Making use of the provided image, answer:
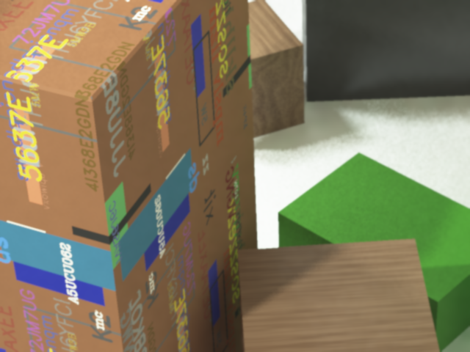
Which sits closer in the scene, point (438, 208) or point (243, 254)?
point (243, 254)

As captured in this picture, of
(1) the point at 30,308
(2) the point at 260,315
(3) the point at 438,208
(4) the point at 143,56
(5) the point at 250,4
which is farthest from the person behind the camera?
(5) the point at 250,4

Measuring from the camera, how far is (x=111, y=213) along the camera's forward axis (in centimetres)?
39.5

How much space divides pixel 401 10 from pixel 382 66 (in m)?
0.03

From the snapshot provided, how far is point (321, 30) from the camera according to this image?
62.3 centimetres

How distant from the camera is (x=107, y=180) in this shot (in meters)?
0.39

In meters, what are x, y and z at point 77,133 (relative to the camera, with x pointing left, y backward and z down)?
(0.040, -0.378, -0.011)

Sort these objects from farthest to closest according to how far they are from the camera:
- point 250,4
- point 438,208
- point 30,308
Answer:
point 250,4 > point 438,208 > point 30,308

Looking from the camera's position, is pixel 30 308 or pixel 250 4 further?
pixel 250 4

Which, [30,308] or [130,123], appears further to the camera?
[30,308]

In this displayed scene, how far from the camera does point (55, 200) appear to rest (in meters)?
0.40

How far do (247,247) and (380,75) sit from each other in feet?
0.53

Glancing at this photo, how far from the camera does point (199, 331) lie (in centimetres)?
47.8

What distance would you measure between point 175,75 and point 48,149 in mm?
47

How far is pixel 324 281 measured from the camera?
47.1cm

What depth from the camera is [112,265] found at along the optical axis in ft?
1.32

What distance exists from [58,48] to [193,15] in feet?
0.15

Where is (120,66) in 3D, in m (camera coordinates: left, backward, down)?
(0.030, -0.380, -0.028)

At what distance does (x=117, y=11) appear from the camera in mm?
400

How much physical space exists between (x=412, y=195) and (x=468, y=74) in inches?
4.20

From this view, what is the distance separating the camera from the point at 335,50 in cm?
63.0

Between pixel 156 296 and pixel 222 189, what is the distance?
4.7cm

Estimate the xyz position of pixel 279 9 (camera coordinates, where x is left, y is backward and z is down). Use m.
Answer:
(-0.021, -0.705, -0.079)
